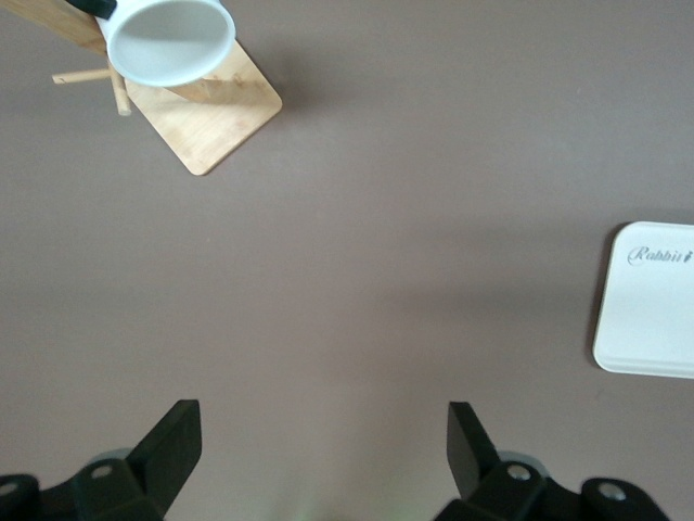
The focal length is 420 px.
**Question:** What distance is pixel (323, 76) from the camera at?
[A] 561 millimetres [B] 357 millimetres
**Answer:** A

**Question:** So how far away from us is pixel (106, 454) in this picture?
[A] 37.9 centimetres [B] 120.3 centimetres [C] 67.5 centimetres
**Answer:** C

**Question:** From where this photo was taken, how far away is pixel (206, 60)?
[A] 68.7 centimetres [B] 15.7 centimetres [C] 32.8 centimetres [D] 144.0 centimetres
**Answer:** C

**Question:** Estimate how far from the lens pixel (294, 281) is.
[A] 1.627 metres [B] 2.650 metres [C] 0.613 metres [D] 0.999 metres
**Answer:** C

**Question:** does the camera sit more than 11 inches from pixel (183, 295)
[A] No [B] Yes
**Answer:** B

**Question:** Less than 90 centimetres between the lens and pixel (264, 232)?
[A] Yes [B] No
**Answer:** A

